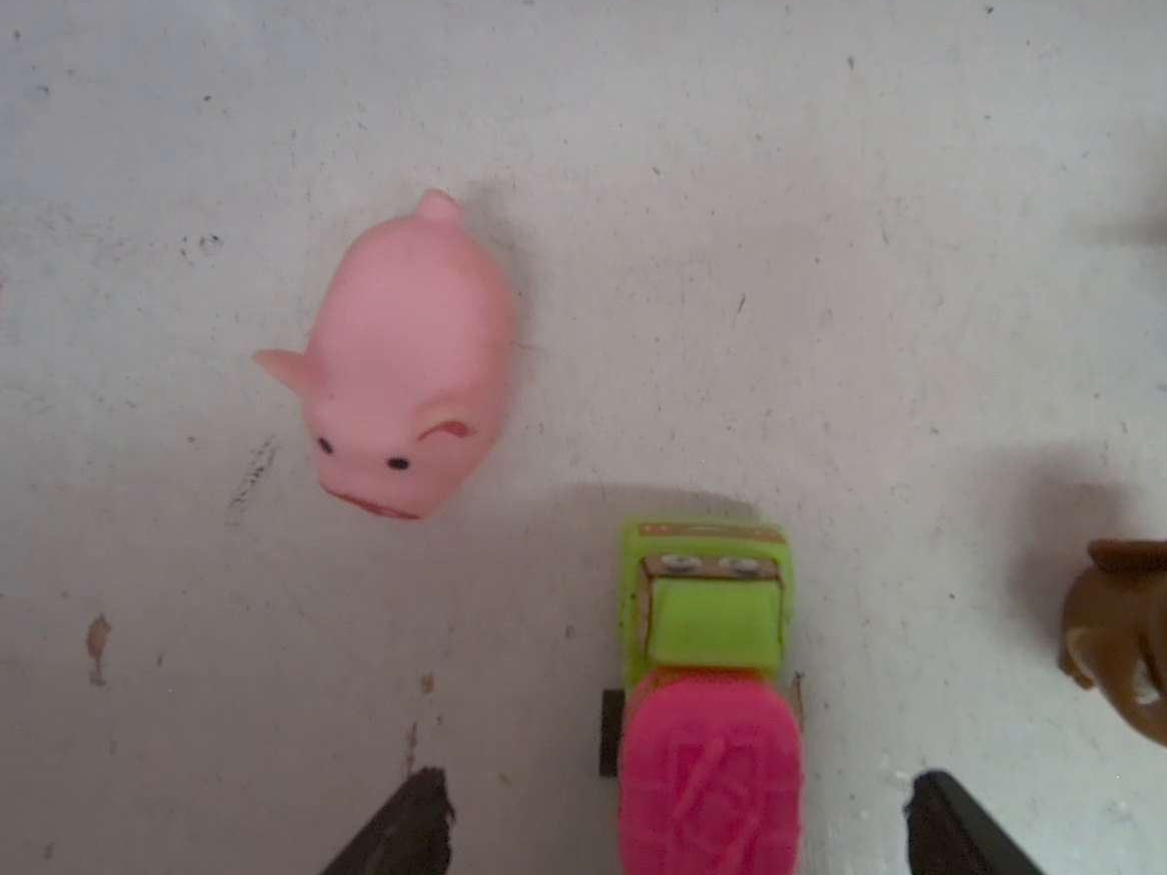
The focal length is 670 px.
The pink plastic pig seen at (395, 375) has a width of 1.5 inches.
